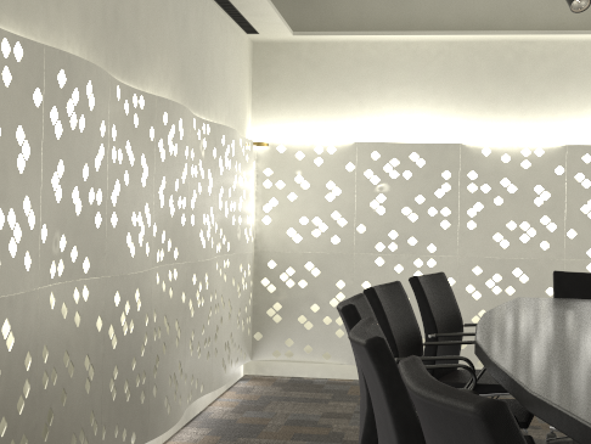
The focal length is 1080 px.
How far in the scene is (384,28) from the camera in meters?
6.45

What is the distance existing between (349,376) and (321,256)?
2.48ft

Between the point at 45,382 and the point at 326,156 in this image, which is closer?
the point at 45,382

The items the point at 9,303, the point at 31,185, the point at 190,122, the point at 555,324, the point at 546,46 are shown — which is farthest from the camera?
the point at 546,46

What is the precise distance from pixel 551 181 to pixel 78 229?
366 cm

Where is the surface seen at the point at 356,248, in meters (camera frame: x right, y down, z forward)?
(0.36, 0.16, 6.33)

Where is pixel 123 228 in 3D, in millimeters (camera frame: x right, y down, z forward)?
(-579, 20, 3608)

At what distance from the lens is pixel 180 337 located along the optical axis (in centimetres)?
454

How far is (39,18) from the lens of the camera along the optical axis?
117 inches

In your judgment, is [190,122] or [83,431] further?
[190,122]

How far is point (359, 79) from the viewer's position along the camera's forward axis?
646 centimetres

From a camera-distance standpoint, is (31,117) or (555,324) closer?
(31,117)

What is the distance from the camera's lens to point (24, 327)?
274 cm

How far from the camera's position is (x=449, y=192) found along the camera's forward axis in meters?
6.26

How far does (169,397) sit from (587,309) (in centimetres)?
165

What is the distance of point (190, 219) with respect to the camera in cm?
466

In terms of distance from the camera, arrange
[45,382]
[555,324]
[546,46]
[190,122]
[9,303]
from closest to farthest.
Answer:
[9,303] → [45,382] → [555,324] → [190,122] → [546,46]

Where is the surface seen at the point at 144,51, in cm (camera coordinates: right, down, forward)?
(-58, -65, 407)

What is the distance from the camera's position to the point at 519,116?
20.8 feet

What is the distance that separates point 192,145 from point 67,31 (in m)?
1.54

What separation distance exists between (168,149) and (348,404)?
2016 millimetres

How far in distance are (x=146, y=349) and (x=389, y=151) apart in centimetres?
270

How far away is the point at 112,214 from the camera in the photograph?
3502 millimetres
